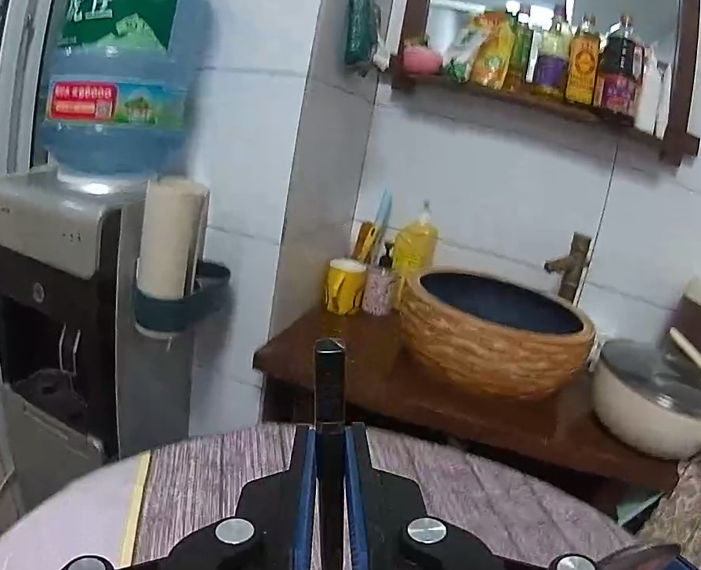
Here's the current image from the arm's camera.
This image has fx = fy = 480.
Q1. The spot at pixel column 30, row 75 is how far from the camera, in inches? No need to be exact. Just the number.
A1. 28

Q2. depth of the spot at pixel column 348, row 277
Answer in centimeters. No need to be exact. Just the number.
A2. 106

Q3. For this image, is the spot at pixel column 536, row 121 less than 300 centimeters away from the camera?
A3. Yes

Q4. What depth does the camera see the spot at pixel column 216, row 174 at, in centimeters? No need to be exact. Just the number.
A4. 84

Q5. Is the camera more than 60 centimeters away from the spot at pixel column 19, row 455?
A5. Yes

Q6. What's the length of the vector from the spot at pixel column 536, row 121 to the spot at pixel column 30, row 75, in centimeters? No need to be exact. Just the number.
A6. 109

